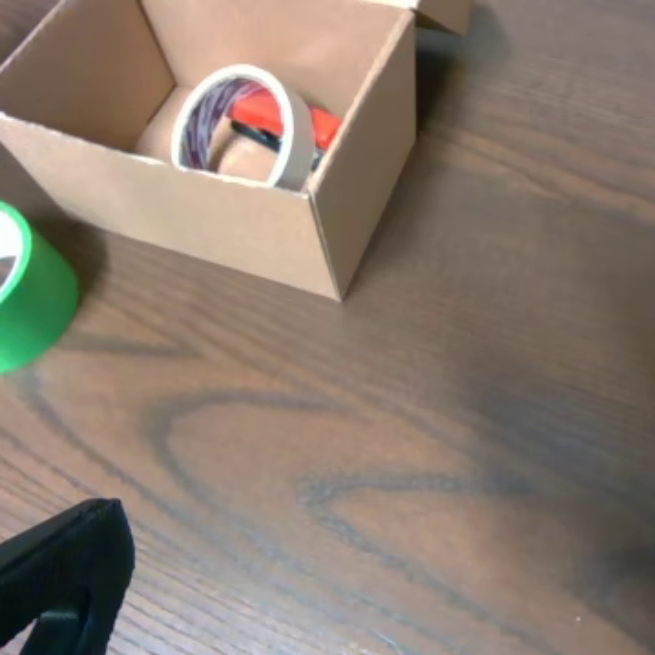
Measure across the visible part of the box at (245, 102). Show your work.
Actual span ≈ 21.6 cm
Edge pixels: (28, 37), (407, 151)
Span in pixels = √((407 - 28)² + (151 - 37)²) = 396 px
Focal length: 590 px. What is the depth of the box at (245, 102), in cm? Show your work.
Distance from the camera = focal length × actual span / span in pixels = 590 × 21.6 / 396 = 32.2 cm
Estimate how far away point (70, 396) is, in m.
0.329
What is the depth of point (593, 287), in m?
0.349
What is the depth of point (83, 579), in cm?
8.3
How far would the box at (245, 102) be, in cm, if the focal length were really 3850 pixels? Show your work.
Distance from the camera = focal length × actual span / span in pixels = 3850 × 21.6 / 396 = 210.0 cm
